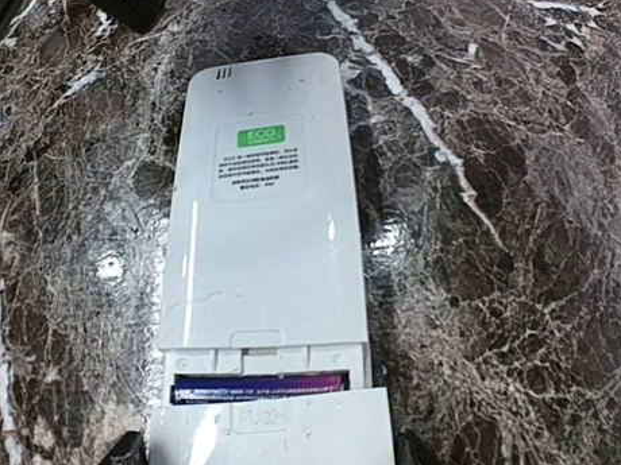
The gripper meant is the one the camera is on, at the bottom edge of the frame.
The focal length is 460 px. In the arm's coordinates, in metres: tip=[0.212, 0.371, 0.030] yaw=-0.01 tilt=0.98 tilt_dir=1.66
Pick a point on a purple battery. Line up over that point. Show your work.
Purple battery: pixel (259, 387)
Spot straight below the gripper: (268, 455)
Offset right in the picture: about -0.003 m
Offset up in the picture: about 0.017 m
Picture right, in the arm's axes = (cos(yaw), sin(yaw)) = (cos(-0.01), sin(-0.01)) = (1.000, -0.010)
Picture up, in the arm's axes = (-sin(yaw), cos(yaw)) = (0.010, 1.000)
Move = offset right * picture right + offset up * picture up = -0.003 * (1.000, -0.010) + 0.017 * (0.010, 1.000) = (-0.003, 0.017) m
Target = tip + move = (0.212, 0.371) + (-0.003, 0.017) = (0.209, 0.388) m
Distance to move = sqrt((-0.003)^2 + 0.017^2) = 0.017 m
Already lined up (within 0.02 m)? 0.017 < 0.02, so yes
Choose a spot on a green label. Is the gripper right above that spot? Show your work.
Green label: pixel (262, 135)
Spot straight below the gripper: (268, 455)
Offset right in the picture: about -0.002 m
Offset up in the picture: about 0.091 m
Picture right, in the arm's axes = (cos(yaw), sin(yaw)) = (cos(-0.01), sin(-0.01)) = (1.000, -0.010)
Picture up, in the arm's axes = (-sin(yaw), cos(yaw)) = (0.010, 1.000)
Move = offset right * picture right + offset up * picture up = -0.002 * (1.000, -0.010) + 0.091 * (0.010, 1.000) = (-0.001, 0.091) m
Target = tip + move = (0.212, 0.371) + (-0.001, 0.091) = (0.211, 0.462) m
Distance to move = sqrt((-0.001)^2 + 0.091^2) = 0.091 m
Lined up (within 0.02 m)? 0.091 >= 0.02, so no
